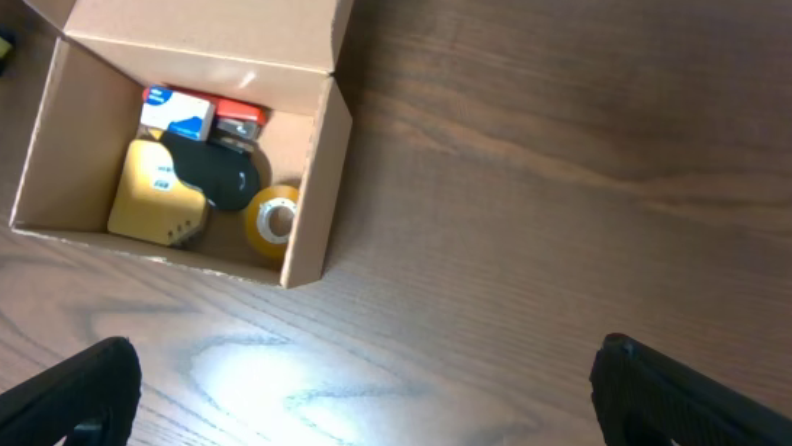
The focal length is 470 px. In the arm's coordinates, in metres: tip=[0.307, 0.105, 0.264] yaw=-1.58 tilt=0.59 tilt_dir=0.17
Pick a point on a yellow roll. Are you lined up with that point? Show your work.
Yellow roll: pixel (279, 196)
Going straight down, the gripper lands at: (402, 300)
Offset right in the picture ≈ -0.095 m
Offset up in the picture ≈ 0.079 m
Picture right, in the arm's axes = (cos(yaw), sin(yaw)) = (cos(-1.58), sin(-1.58)) = (-0.009, -1.000)
Picture up, in the arm's axes = (-sin(yaw), cos(yaw)) = (1.000, -0.009)
Move = offset right × picture right + offset up × picture up = -0.095 × (-0.009, -1.000) + 0.079 × (1.000, -0.009) = (0.080, 0.094) m
Goal = tip + move = (0.307, 0.105) + (0.080, 0.094) = (0.387, 0.199) m
Distance to move = √(0.080² + 0.094²) = 0.123 m
Lined up (within 0.02 m)? 0.123 ≥ 0.02, so no
